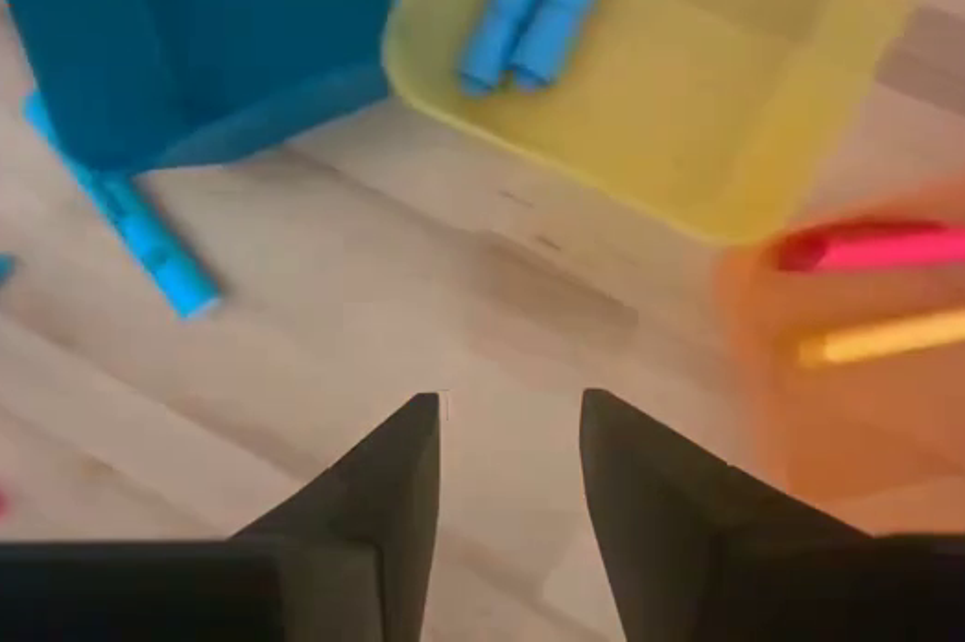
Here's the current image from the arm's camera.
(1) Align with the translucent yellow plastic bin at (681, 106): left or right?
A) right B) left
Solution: A)
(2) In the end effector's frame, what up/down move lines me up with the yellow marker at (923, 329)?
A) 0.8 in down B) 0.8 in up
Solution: A)
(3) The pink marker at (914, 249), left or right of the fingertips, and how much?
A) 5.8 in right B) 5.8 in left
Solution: A)
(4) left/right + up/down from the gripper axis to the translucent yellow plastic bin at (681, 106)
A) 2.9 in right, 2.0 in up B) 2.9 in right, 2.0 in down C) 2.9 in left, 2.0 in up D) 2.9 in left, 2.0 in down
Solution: A)
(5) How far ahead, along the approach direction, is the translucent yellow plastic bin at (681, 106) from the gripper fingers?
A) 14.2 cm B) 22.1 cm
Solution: A)
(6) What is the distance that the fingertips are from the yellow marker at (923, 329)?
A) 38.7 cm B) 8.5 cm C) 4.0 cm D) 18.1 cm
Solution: D)
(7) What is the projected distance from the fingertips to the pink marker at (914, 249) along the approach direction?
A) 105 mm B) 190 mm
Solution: A)
